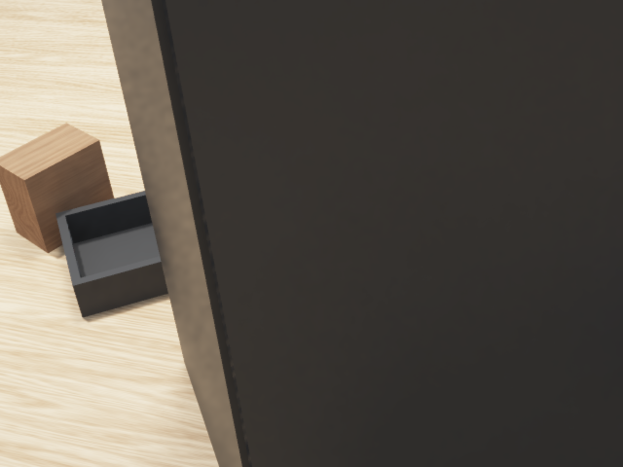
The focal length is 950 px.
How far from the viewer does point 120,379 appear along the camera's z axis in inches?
28.29

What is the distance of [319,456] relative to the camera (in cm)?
45.5

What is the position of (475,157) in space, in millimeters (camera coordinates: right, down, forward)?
(66, -31, 382)

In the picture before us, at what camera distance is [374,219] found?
383 millimetres

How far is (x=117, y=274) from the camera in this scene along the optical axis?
2.516 feet

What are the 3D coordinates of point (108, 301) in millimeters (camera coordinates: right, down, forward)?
(-166, 55, 778)

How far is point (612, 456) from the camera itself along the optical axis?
1.768ft

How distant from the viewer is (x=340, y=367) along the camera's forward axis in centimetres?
42.5

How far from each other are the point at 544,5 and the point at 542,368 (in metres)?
0.196

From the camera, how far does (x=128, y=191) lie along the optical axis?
3.029 feet

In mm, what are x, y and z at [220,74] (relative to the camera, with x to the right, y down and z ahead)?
(-31, -54, 324)

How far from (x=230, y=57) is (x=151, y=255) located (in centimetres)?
52.9

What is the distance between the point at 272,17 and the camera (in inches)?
12.56

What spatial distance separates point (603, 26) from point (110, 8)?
10.06 inches

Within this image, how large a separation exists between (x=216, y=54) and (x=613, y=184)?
0.195 meters

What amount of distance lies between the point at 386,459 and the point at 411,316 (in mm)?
92

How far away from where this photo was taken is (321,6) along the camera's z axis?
0.323 meters

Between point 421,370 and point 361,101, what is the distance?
0.494 feet
